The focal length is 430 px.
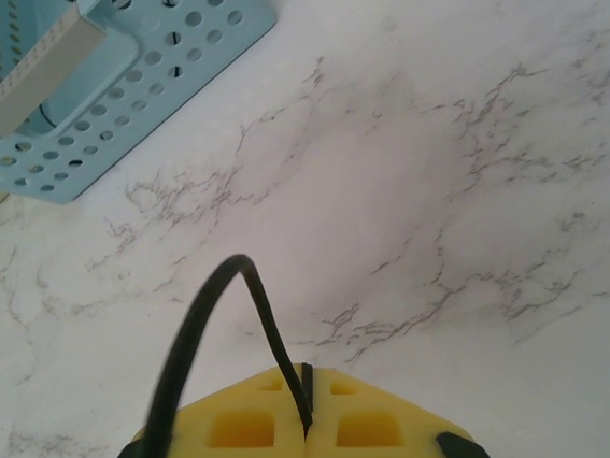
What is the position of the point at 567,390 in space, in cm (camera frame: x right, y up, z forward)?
(8.3, -5.1, 13.4)

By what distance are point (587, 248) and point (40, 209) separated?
34.0 cm

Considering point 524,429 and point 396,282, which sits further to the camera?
point 396,282

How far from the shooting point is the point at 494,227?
155 mm

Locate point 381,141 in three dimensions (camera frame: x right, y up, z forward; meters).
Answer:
(0.033, 0.038, 0.185)

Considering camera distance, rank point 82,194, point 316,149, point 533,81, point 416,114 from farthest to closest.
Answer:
point 82,194, point 316,149, point 416,114, point 533,81

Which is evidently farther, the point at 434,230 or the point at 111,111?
the point at 111,111

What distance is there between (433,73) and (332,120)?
0.159ft

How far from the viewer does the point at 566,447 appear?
0.131m

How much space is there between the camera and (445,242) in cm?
16.2

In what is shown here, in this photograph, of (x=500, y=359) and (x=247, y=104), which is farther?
(x=247, y=104)

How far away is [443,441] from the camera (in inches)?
2.45

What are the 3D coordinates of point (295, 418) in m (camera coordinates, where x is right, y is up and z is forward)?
(-0.002, -0.031, 0.069)

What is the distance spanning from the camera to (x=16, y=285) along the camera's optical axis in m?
0.309

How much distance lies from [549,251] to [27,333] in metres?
0.317

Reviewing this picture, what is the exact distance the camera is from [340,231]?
0.186 meters

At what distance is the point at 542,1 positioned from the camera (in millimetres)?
162

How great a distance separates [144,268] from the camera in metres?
0.244

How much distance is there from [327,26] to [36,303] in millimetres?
263

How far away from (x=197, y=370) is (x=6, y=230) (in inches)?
9.12

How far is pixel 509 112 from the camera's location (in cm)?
16.0

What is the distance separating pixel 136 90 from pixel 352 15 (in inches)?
4.74

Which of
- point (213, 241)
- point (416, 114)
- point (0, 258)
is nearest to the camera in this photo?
point (416, 114)
